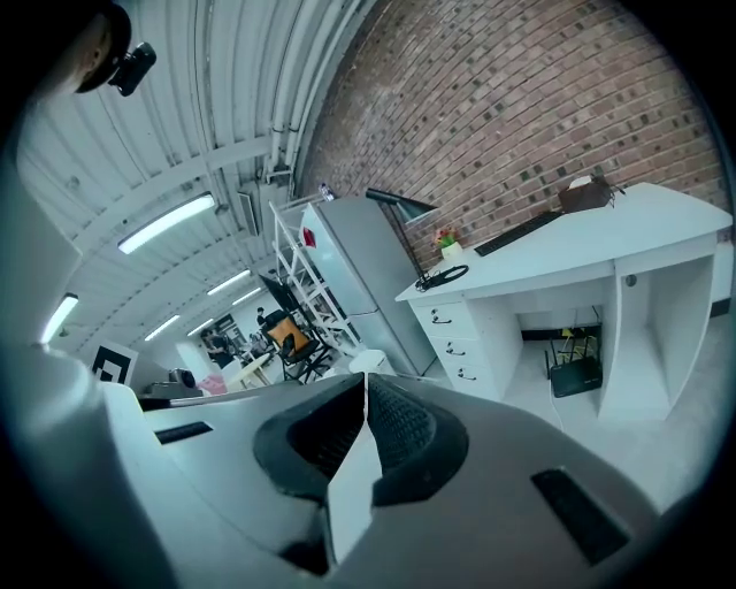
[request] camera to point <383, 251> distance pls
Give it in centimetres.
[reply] approx. 123.1 centimetres
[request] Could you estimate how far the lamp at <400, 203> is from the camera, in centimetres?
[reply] approx. 65.3 centimetres
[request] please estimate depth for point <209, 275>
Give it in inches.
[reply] approx. 128.2 inches
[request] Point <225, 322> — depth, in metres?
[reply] approx. 3.772 metres
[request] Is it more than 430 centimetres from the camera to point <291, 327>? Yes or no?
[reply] no
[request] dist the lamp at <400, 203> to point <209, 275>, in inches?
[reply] approx. 184.5 inches
